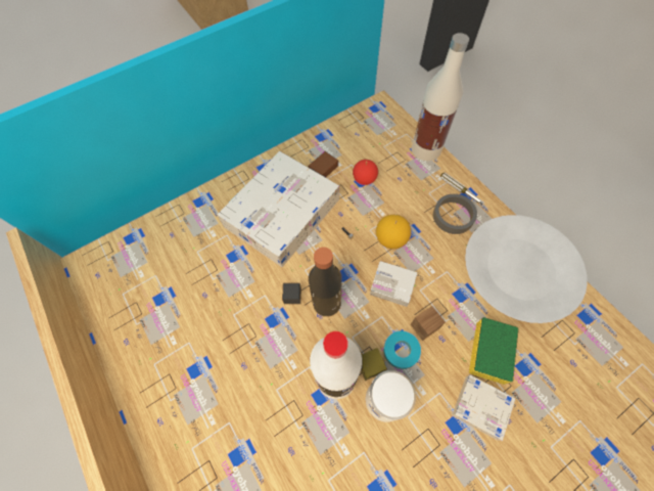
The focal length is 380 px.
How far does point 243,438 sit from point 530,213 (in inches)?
66.09

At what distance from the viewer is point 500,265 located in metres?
0.814

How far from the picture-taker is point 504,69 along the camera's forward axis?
2.268 meters

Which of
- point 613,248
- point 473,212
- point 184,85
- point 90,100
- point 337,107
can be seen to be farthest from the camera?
point 613,248

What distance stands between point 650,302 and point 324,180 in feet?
5.308

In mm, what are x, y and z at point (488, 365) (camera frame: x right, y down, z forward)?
(294, 218, 689)

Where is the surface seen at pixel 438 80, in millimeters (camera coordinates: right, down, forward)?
(226, -333, 766)

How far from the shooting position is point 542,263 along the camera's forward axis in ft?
2.669

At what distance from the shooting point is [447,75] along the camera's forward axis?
2.463ft

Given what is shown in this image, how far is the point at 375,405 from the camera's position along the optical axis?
599 millimetres

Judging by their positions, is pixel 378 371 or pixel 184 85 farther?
pixel 184 85

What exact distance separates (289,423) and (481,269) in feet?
1.624

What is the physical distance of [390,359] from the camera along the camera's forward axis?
2.354 ft

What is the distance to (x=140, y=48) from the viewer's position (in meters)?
2.437

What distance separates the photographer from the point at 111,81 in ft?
2.220

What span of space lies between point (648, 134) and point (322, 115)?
6.487ft

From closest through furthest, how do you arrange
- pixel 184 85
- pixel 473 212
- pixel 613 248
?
pixel 184 85
pixel 473 212
pixel 613 248

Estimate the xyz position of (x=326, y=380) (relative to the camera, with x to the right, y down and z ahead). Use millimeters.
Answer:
(-1, 189, 532)

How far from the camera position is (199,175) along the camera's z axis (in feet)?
3.198

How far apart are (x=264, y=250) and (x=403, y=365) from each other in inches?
14.34

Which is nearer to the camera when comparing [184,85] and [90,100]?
[90,100]

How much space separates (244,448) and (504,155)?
187.8cm

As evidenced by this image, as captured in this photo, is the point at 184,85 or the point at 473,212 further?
the point at 473,212
